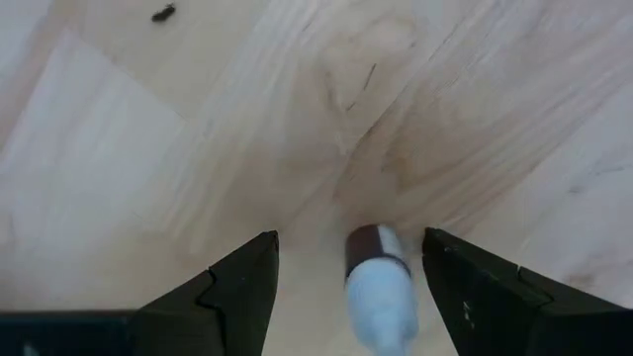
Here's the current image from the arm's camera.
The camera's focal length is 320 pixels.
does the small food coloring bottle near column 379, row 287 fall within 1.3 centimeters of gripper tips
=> no
